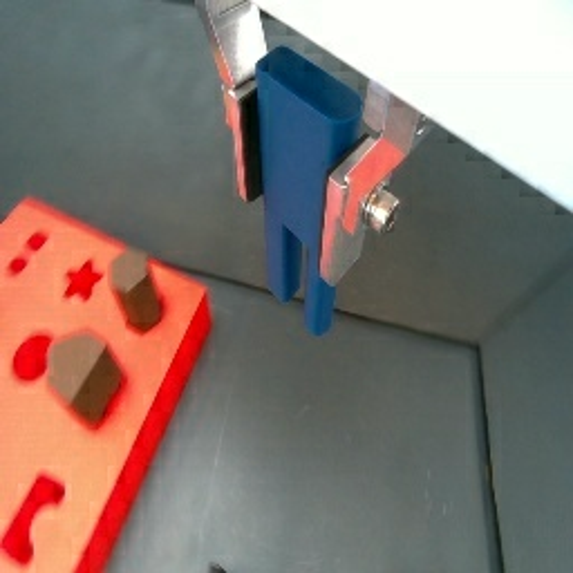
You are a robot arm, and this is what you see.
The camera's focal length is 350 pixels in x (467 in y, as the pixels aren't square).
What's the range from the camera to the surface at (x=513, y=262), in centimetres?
35.1
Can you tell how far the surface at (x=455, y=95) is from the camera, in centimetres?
7.1
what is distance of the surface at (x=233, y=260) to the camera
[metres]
0.391
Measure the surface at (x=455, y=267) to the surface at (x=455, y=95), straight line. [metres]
0.324
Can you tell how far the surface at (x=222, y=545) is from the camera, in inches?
11.4
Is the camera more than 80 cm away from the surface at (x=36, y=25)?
nope
